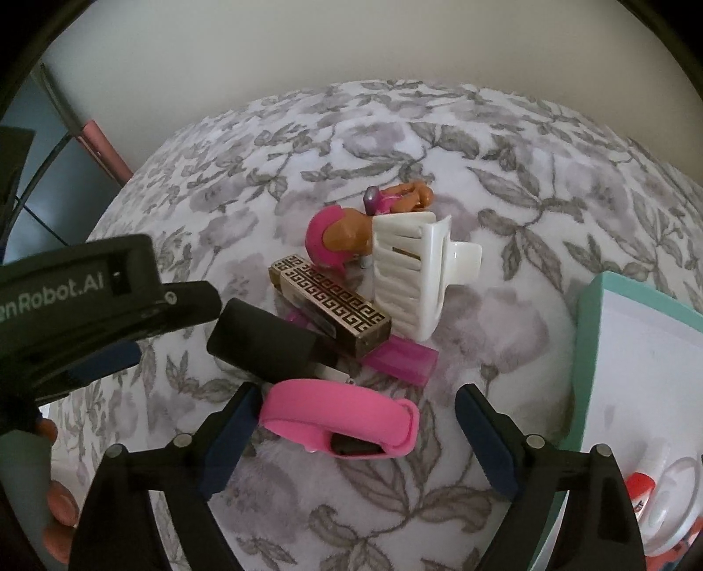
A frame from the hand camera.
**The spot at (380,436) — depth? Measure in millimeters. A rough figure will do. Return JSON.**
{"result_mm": 86}

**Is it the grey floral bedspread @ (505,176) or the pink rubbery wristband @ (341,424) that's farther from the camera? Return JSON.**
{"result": "grey floral bedspread"}

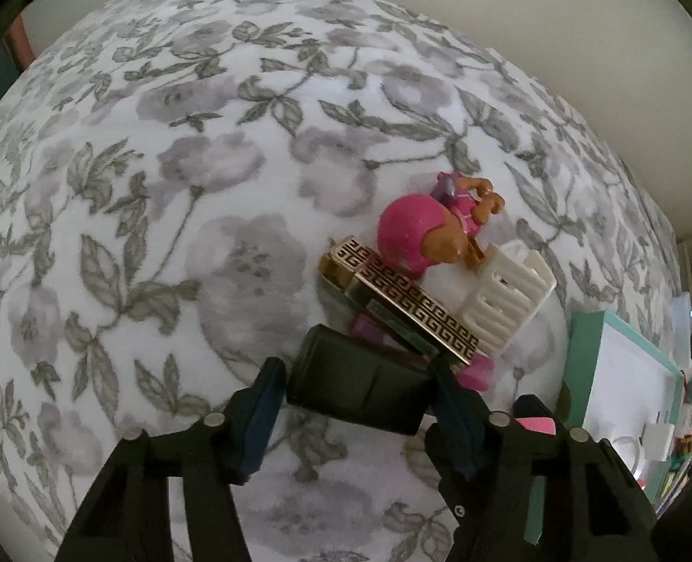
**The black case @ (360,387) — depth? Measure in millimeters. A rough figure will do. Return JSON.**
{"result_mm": 96}

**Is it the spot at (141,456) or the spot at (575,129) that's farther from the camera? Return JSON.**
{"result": "spot at (575,129)"}

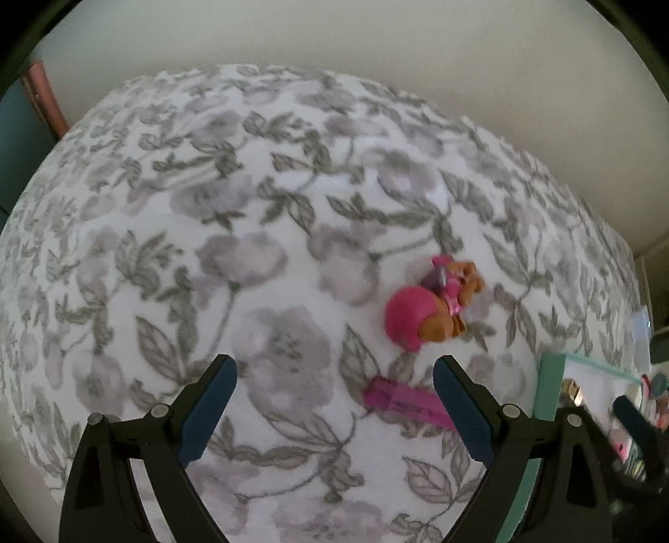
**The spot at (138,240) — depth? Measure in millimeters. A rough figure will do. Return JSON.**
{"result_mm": 173}

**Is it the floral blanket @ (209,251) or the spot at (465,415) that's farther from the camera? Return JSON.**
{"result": "floral blanket @ (209,251)"}

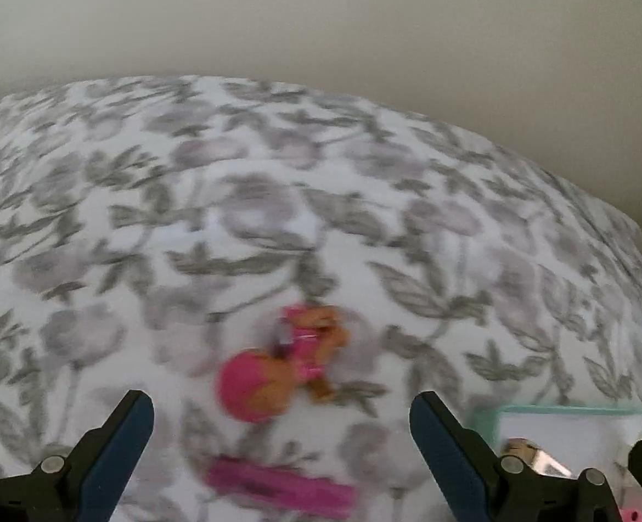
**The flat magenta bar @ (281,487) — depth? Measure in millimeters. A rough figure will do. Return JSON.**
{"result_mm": 147}

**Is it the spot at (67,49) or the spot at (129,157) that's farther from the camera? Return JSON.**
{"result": "spot at (67,49)"}

